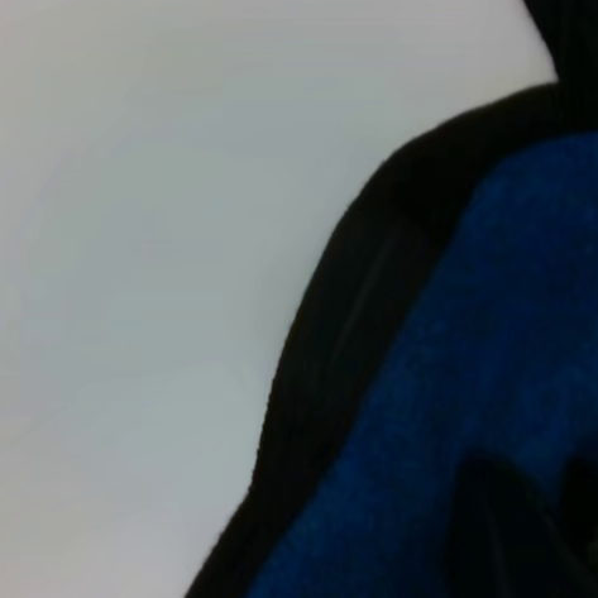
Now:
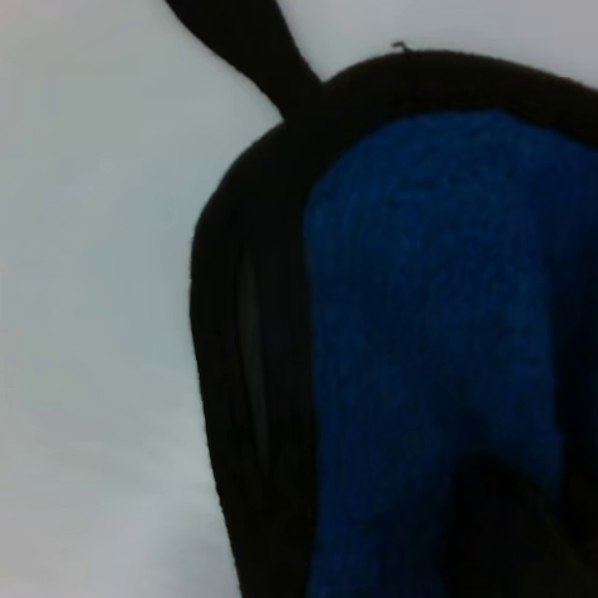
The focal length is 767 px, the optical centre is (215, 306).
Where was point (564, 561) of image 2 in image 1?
on the gripper
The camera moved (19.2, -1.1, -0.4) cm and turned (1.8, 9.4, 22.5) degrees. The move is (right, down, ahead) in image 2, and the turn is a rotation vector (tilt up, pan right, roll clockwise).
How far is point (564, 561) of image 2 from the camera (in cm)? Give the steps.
Same point in image 1: it moves with the camera, so can't triangulate
Depth by eye ~ 9.3 cm
